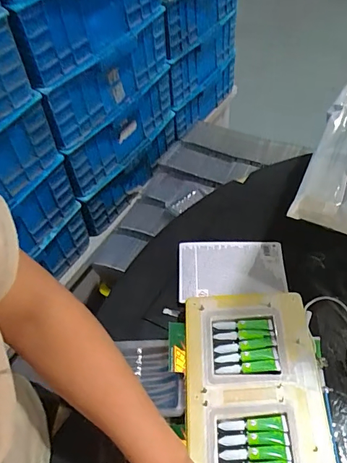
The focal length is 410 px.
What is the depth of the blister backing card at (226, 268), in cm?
64.4
